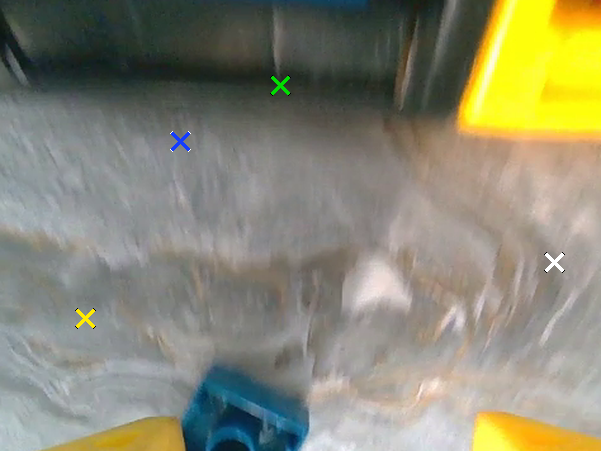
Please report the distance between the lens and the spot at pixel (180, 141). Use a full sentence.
The z-distance from the camera to the spot at pixel (180, 141) is 15.3cm.
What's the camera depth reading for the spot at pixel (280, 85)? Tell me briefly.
The spot at pixel (280, 85) is at a depth of 12.1cm.
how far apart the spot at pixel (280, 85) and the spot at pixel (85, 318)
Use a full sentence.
The segment joining the spot at pixel (280, 85) and the spot at pixel (85, 318) has a length of 9.3cm.
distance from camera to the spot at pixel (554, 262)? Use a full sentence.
Along the camera's viewing axis, the spot at pixel (554, 262) is 15.2cm out.
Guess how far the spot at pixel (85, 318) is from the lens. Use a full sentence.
The z-distance from the camera to the spot at pixel (85, 318) is 15.3cm.
